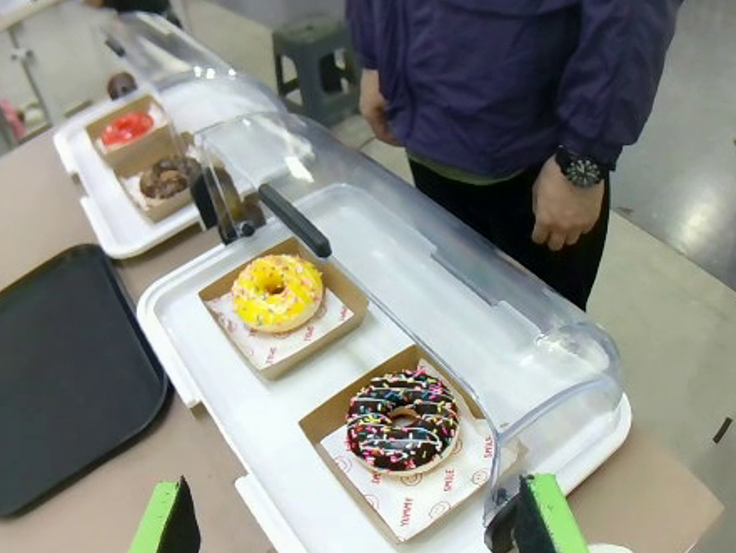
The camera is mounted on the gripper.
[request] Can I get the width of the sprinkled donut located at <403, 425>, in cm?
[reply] Approx. 9.0 centimetres
